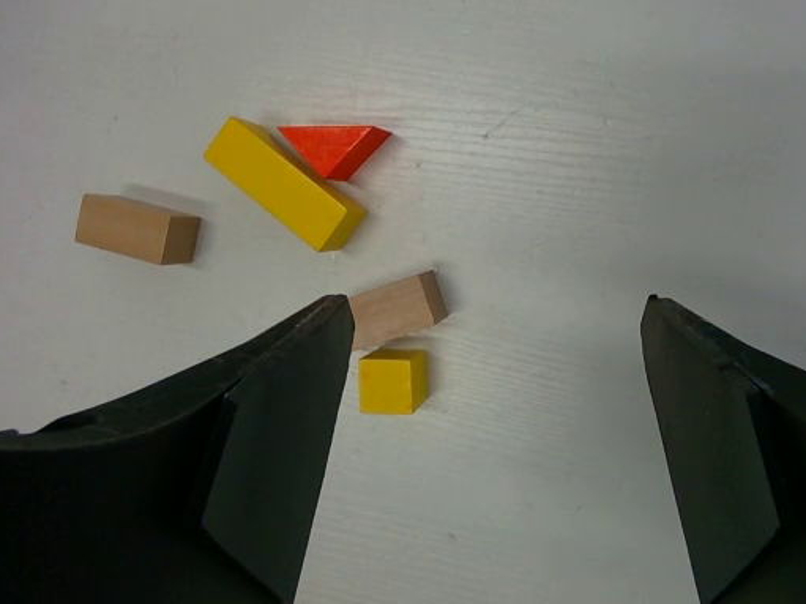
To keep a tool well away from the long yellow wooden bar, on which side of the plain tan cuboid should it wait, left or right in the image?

left

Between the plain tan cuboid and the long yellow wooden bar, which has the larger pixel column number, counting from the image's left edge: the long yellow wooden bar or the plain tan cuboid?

the long yellow wooden bar

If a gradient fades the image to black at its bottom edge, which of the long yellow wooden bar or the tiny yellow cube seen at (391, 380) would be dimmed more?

the tiny yellow cube

